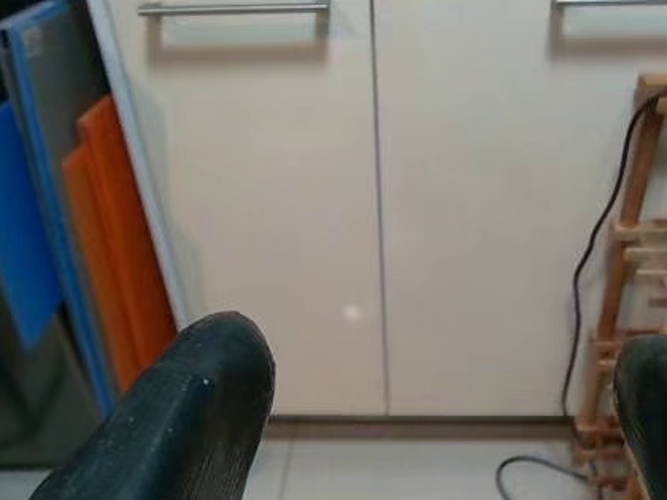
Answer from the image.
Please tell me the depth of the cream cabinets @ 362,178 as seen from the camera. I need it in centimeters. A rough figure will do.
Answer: 77 cm
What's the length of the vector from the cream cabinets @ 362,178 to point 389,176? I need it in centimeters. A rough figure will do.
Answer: 3 cm
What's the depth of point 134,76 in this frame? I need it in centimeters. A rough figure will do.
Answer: 74 cm
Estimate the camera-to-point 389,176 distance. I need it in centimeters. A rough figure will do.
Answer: 76 cm
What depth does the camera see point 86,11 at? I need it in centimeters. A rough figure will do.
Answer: 75 cm
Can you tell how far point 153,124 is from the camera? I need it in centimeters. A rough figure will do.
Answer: 76 cm
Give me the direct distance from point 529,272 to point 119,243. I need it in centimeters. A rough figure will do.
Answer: 51 cm
